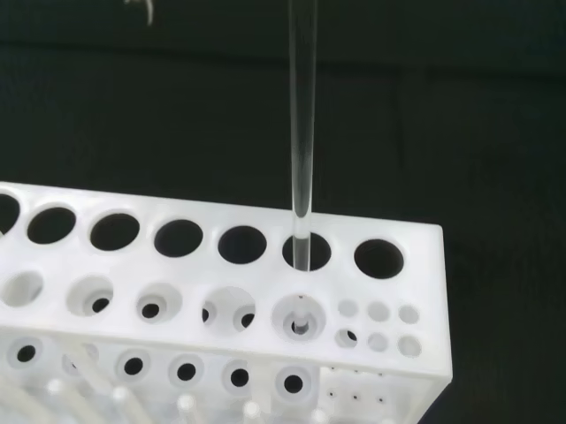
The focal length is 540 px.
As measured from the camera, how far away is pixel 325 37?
0.46 metres

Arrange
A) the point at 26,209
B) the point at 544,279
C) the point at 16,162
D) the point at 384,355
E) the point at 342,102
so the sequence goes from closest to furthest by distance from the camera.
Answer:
the point at 384,355, the point at 26,209, the point at 544,279, the point at 16,162, the point at 342,102

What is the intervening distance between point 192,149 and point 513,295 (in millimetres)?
230

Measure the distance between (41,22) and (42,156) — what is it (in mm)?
157

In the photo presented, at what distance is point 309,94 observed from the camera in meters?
0.18

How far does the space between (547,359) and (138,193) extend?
0.872 feet

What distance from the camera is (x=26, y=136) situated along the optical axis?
38.9 cm

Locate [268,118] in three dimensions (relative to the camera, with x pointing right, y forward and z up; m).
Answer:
(-0.013, 0.402, 0.070)

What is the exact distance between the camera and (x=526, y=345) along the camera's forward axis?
0.30 m

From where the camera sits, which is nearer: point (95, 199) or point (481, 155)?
point (95, 199)

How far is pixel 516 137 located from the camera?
0.39 metres

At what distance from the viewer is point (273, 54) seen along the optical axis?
17.54 inches

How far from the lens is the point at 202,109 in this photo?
16.03 inches

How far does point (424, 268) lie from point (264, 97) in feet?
0.75

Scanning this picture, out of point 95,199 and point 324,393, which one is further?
point 324,393

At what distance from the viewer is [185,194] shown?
361mm

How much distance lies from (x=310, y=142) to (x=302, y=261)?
0.06m

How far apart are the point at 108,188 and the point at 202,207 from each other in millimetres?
142

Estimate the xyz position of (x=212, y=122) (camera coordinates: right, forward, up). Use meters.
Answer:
(-0.054, 0.400, 0.067)

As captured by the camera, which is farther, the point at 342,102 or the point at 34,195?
the point at 342,102

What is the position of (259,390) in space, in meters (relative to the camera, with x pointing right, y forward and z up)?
(-0.012, 0.241, -0.079)

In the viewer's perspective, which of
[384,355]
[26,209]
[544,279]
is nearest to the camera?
[384,355]

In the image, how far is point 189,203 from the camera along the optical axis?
0.813 feet
